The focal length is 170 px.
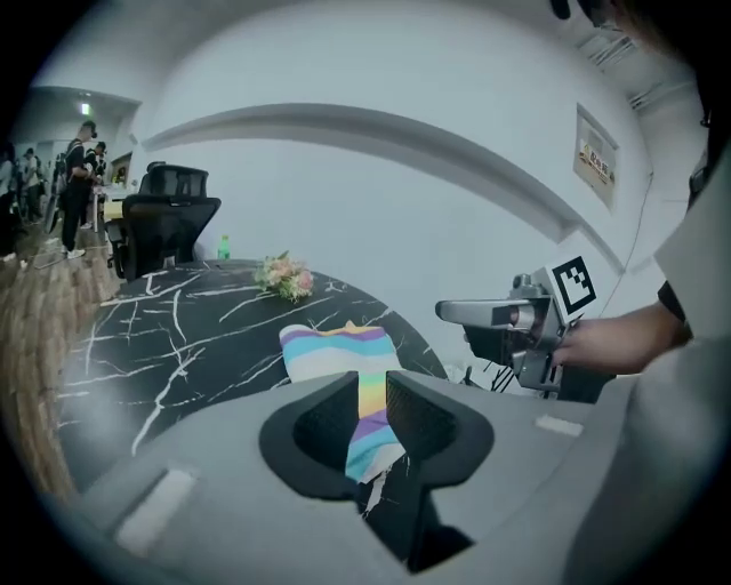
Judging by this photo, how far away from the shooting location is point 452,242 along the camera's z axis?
2.689 feet

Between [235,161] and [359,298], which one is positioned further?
[235,161]

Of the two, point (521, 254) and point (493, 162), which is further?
point (521, 254)

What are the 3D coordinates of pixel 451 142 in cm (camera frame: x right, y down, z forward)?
(38.3, -67.2, 61.0)

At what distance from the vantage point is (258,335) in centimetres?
29.0

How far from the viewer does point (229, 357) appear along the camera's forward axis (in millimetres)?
222

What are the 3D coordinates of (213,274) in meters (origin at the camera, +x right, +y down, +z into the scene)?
(-0.445, -0.036, 0.395)

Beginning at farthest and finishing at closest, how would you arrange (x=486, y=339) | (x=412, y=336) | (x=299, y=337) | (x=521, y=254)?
(x=521, y=254) > (x=412, y=336) > (x=299, y=337) > (x=486, y=339)

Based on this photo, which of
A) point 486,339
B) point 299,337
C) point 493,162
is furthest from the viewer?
point 493,162

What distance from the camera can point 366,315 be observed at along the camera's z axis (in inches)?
20.04

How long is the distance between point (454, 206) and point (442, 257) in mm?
269

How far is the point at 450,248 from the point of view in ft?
2.719

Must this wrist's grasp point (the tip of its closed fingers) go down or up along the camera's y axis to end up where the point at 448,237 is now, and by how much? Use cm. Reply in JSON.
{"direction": "up", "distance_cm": 31.1}

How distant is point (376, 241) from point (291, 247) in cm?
51.5

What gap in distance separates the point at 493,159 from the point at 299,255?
44.80 inches

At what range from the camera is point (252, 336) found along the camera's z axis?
28.2 centimetres

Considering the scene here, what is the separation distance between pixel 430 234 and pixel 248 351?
0.863 m

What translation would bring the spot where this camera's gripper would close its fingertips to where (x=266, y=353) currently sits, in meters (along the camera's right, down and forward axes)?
(-0.183, 0.061, 0.151)

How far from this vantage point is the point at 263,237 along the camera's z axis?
3.279 feet

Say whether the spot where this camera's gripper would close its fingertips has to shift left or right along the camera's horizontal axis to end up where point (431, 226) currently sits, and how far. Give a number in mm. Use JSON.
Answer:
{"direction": "right", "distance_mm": 308}

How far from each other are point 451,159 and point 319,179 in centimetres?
70.8

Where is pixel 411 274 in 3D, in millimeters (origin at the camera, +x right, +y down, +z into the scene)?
(231, -68, 904)

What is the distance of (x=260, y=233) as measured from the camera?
995 millimetres

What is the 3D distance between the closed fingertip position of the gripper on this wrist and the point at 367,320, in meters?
0.381

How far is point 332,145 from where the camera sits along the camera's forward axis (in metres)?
0.780

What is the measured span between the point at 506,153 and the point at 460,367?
1.186m

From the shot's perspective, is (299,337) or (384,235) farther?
(384,235)
